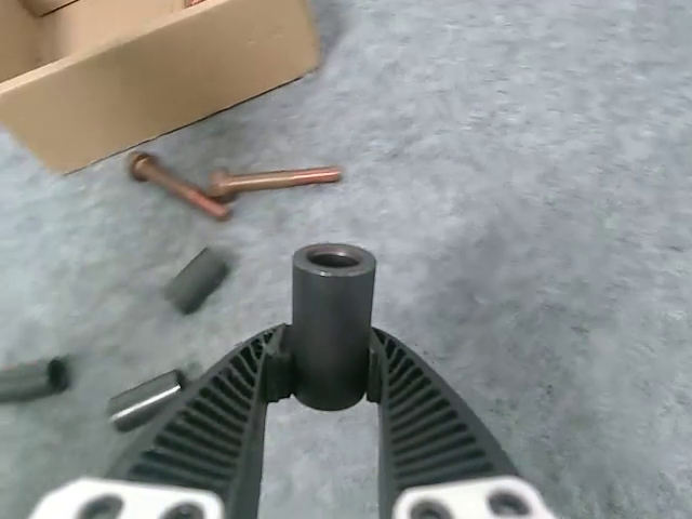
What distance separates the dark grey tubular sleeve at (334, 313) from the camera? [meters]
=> 0.11 meters.
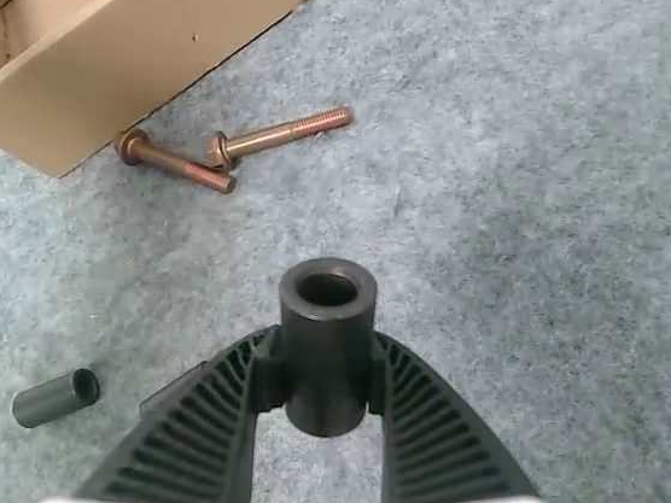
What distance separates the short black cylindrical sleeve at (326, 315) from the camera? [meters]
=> 0.11 meters.
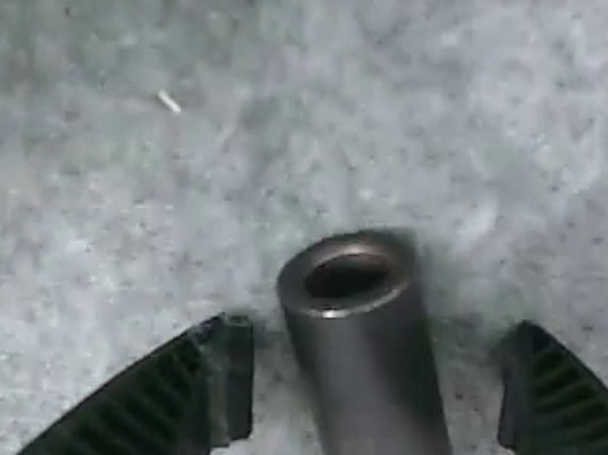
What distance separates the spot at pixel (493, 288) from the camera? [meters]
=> 0.11 meters.
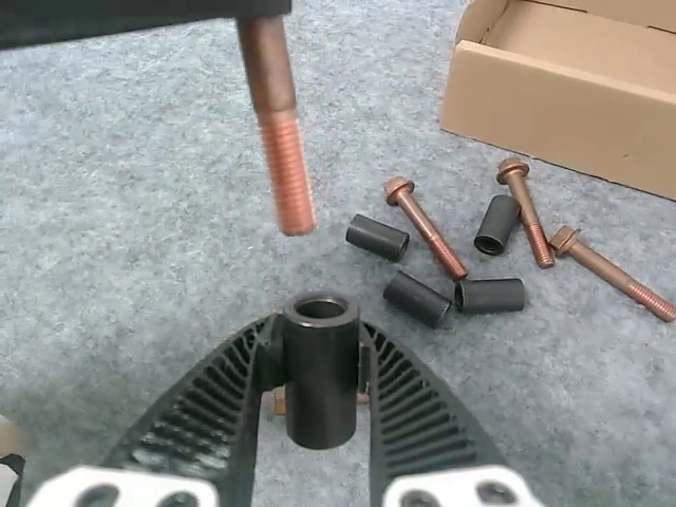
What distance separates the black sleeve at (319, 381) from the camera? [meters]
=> 0.12 meters.
